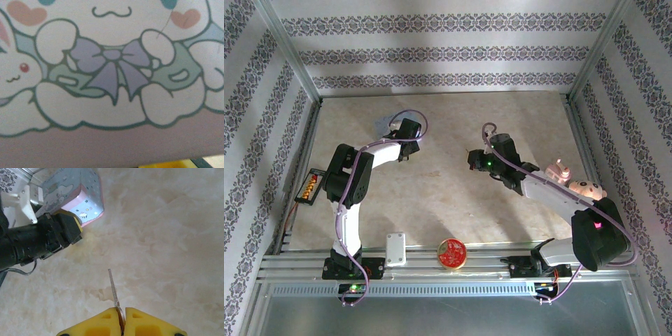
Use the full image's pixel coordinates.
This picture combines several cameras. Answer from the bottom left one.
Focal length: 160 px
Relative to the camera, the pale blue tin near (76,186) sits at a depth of 30.2 centimeters.
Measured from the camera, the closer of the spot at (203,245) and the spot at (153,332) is the spot at (153,332).
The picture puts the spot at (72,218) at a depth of 31.2 centimeters.
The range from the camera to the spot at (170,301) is 21.1 centimeters.
